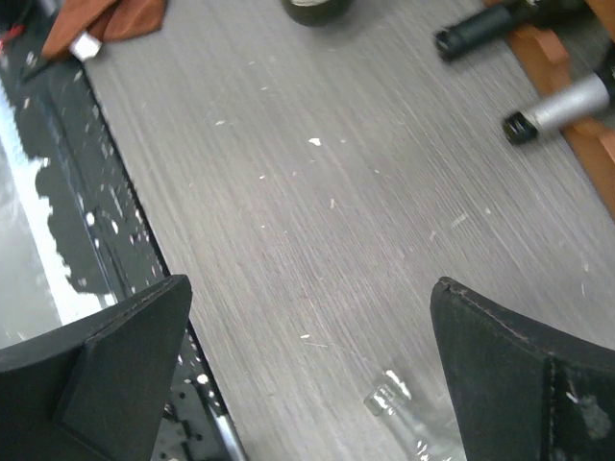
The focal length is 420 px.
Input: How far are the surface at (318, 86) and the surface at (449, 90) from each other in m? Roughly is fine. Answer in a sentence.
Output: Between the surface at (318, 86) and the surface at (449, 90), the distance is 0.13 m.
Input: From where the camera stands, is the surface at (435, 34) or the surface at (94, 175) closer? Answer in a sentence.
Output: Between the surface at (435, 34) and the surface at (94, 175), the one that comes first in depth is the surface at (435, 34).
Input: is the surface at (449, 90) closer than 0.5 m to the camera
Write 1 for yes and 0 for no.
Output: 1
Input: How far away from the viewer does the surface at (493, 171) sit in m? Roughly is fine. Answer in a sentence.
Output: The surface at (493, 171) has a depth from the camera of 0.36 m.
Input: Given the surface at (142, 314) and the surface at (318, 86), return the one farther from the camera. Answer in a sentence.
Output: Between the surface at (142, 314) and the surface at (318, 86), the more distant from the lens is the surface at (318, 86).
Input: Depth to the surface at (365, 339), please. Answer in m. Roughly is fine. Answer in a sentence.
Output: The depth of the surface at (365, 339) is 0.36 m.
